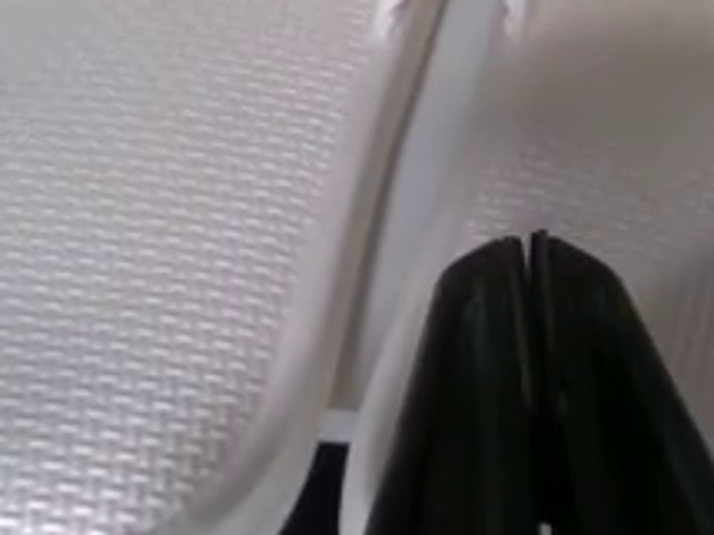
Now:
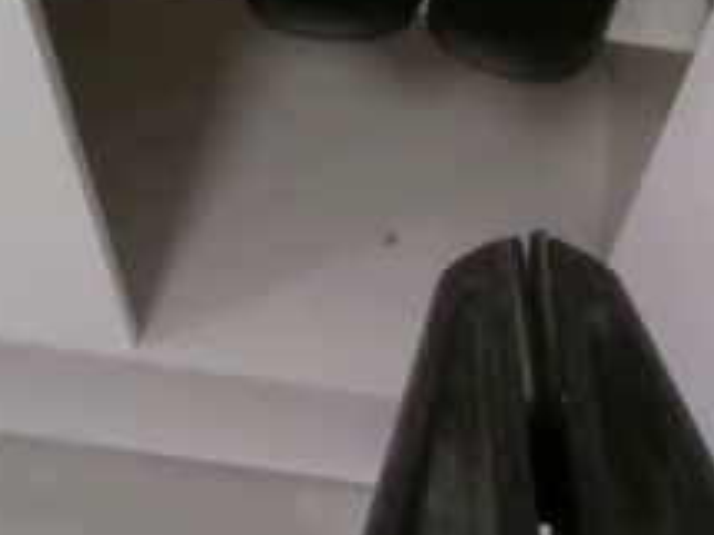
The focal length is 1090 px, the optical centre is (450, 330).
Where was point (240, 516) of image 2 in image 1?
out of view
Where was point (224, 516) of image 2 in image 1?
out of view
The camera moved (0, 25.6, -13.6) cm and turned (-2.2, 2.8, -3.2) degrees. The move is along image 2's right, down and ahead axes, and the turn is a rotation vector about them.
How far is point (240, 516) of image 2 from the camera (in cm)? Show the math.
Same point in image 1: out of view, so can't triangulate
Estimated depth: about 79.8 cm
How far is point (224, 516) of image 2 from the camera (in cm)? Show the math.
Same point in image 1: out of view, so can't triangulate
Estimated depth: about 79.7 cm
